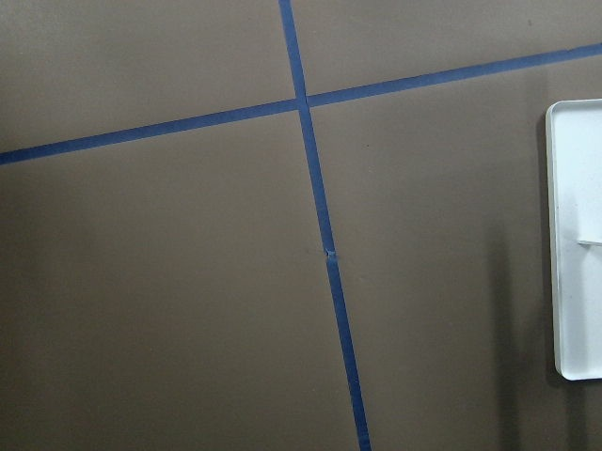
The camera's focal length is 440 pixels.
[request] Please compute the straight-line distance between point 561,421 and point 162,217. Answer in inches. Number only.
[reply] 15.6
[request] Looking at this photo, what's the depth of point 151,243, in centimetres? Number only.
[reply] 38.3
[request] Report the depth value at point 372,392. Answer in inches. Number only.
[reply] 15.3
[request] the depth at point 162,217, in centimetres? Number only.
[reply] 38.2
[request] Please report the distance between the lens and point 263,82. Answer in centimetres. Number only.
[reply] 37.8
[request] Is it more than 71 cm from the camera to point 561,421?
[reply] no
